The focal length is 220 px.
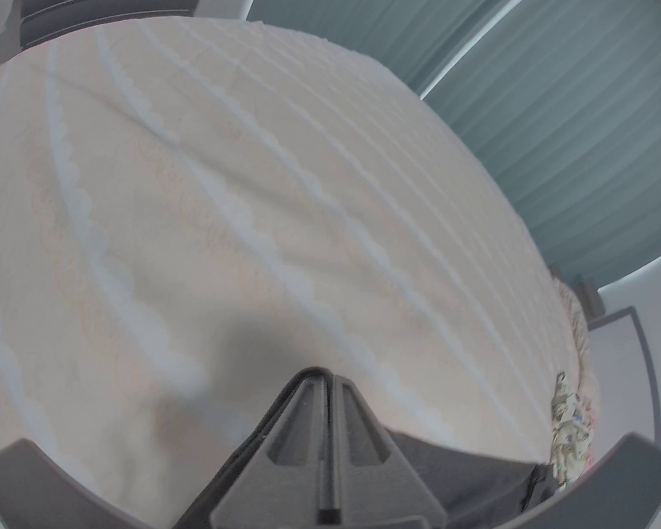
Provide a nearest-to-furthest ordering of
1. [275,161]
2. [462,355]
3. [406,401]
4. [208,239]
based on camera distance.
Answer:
1. [208,239]
2. [406,401]
3. [275,161]
4. [462,355]

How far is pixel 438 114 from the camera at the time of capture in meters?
1.057

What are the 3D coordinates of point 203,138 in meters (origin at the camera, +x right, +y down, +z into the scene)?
(-0.097, -0.097, 0.139)

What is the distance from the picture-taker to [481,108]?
0.907 metres

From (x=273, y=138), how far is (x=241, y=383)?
19.1cm

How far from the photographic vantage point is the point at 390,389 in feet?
0.435

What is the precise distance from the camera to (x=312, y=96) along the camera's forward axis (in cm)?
26.1

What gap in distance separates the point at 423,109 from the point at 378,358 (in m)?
0.906

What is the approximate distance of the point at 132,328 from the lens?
76mm

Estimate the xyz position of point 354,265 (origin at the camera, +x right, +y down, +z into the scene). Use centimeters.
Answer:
(1.8, 0.1, 16.2)

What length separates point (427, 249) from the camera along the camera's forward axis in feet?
0.747

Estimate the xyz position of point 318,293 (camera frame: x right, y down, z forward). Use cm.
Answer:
(-0.8, 1.8, 13.7)

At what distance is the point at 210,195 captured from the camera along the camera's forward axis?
125mm

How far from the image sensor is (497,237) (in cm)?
42.8

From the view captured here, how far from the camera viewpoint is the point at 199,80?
0.165m

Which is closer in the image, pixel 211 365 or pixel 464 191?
pixel 211 365

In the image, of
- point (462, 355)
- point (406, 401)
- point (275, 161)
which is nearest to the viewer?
point (406, 401)

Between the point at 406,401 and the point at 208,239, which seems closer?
the point at 208,239

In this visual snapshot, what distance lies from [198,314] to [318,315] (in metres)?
0.067

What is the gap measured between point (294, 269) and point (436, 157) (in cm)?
44.7

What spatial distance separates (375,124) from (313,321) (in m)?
0.338

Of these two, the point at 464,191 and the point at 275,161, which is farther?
the point at 464,191

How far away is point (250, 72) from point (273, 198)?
22.3 cm
